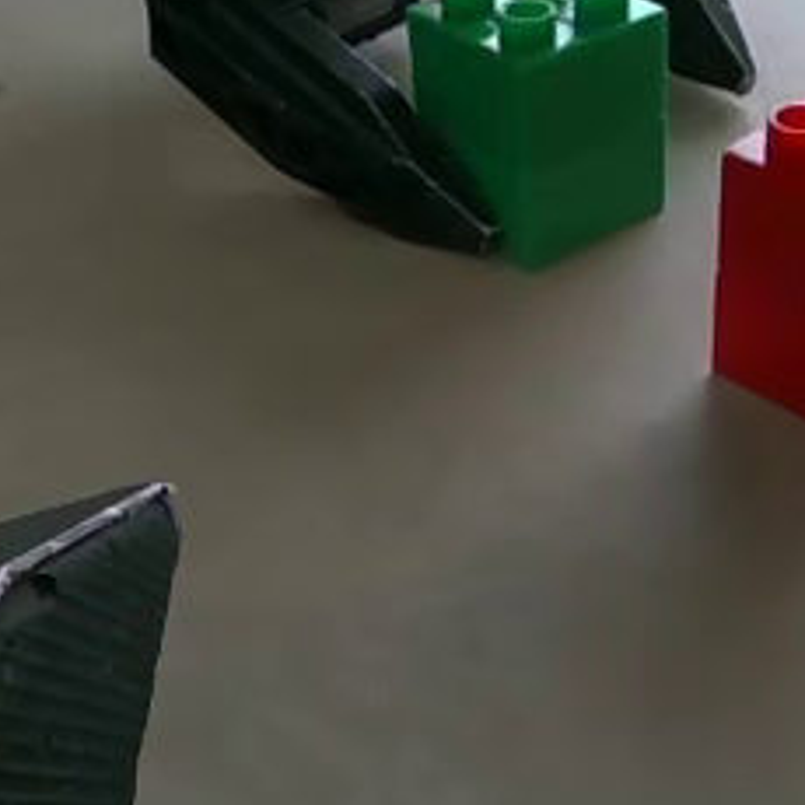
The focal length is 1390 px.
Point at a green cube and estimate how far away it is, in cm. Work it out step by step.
Pixel: (540, 64)
Edges: (452, 142), (666, 46)
Size in the image = √((666 − 452)² + (142 − 46)²) = 235 px
True size ≈ 3.9 cm
Depth = focal length × true size / size in the image = 1390 × 3.9 / 235 = 23.1 cm
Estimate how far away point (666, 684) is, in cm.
16.0
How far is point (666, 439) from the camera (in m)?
0.196
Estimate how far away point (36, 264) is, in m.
0.238
